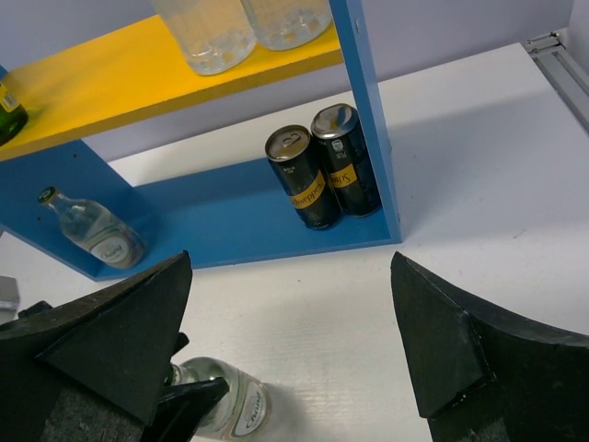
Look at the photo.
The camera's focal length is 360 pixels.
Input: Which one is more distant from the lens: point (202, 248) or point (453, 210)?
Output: point (202, 248)
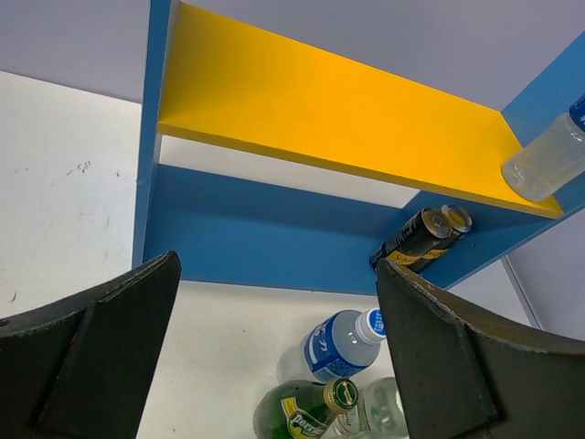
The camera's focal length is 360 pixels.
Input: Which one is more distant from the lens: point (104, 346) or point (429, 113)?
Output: point (429, 113)
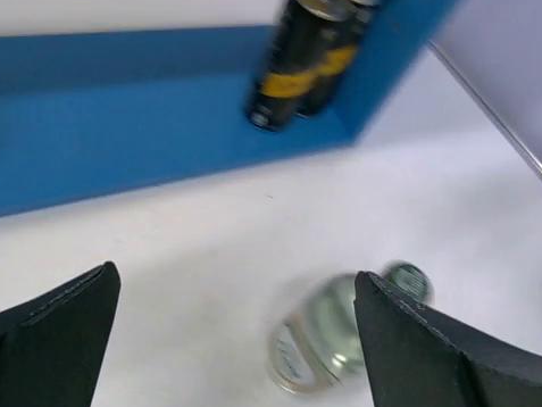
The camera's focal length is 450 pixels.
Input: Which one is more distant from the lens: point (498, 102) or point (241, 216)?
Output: point (498, 102)
